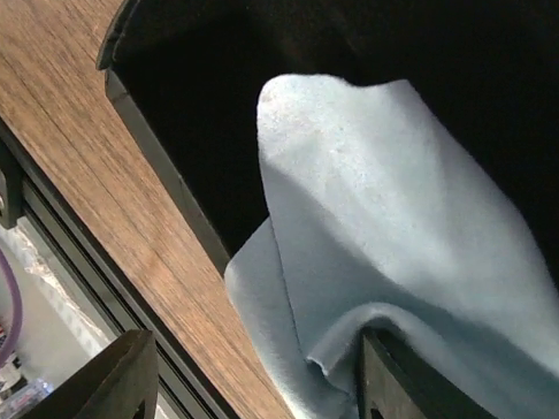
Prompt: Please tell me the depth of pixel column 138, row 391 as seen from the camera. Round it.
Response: About 9 cm

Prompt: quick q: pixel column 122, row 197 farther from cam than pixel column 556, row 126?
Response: Yes

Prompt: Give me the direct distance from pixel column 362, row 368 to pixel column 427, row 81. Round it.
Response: About 5 cm

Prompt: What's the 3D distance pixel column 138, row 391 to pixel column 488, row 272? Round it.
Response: About 7 cm

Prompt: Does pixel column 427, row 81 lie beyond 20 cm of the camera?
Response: No

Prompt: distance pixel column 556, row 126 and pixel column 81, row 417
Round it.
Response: About 8 cm

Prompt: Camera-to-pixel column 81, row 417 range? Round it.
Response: About 6 cm

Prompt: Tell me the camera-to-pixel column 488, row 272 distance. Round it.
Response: About 7 cm

